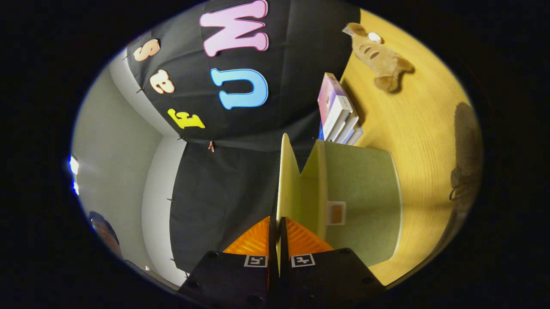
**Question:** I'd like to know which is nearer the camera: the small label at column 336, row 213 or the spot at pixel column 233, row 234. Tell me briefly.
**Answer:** The small label at column 336, row 213.

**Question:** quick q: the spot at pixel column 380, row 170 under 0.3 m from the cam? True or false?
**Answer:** True

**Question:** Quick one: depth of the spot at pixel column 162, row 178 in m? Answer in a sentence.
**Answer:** The camera is 1.471 m from the spot at pixel column 162, row 178.

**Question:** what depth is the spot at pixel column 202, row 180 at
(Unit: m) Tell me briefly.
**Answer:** Roughly 1.165 m.

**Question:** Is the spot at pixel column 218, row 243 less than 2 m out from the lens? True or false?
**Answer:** True

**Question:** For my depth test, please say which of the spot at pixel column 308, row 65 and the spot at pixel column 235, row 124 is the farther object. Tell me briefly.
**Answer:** The spot at pixel column 235, row 124, I'd say.

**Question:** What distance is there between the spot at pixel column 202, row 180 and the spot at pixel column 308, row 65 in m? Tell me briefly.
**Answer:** Roughly 1.294 m.

